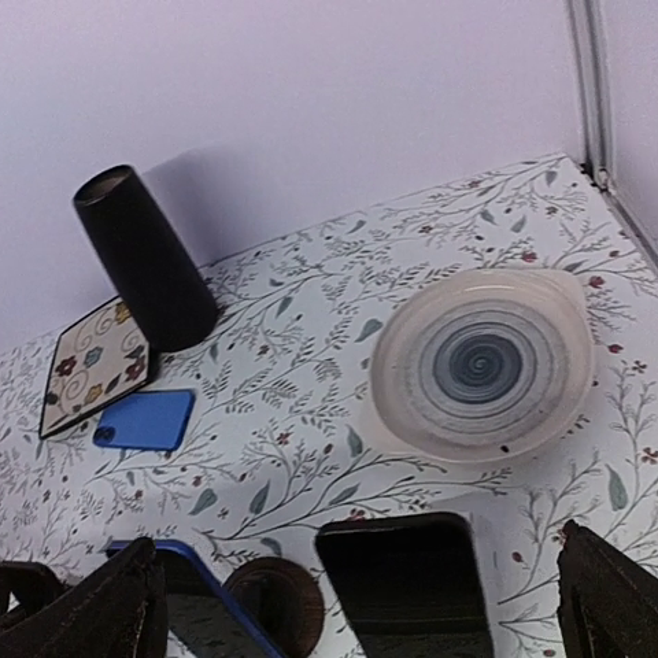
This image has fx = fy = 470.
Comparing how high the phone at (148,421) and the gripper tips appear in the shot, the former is higher.
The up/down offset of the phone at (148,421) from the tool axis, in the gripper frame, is 21 centimetres down.
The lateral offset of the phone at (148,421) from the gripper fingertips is 23 centimetres to the left.
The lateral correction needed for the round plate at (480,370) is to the right.
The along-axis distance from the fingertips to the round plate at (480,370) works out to 25 centimetres.
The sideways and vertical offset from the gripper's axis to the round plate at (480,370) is 10 centimetres to the right and 10 centimetres down.
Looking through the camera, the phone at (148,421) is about 47 centimetres away.
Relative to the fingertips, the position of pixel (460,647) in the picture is lower.
